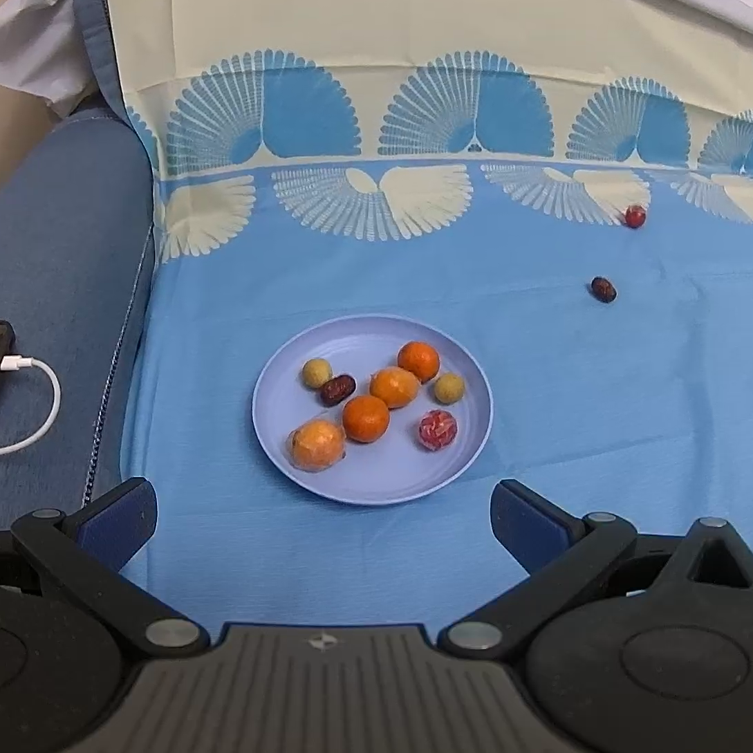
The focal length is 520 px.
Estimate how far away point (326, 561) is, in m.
0.350
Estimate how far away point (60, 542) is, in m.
0.081
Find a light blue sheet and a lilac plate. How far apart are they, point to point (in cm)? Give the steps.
Light blue sheet: at (740, 357), depth ≈ 43.2 cm
Lilac plate: at (394, 469), depth ≈ 39.6 cm
Gap in the image plane ≈ 41.2 cm
Depth gap = 43.2 − 39.6 = 3.6 cm
Distance = √(gap in the image plane² + depth gap²) = √(41.2² + 3.6²) = 41.4 cm
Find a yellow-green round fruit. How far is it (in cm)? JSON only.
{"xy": [447, 388], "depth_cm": 42.8}
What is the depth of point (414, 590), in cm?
33.0
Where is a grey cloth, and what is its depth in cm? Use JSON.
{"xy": [56, 257], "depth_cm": 40.9}
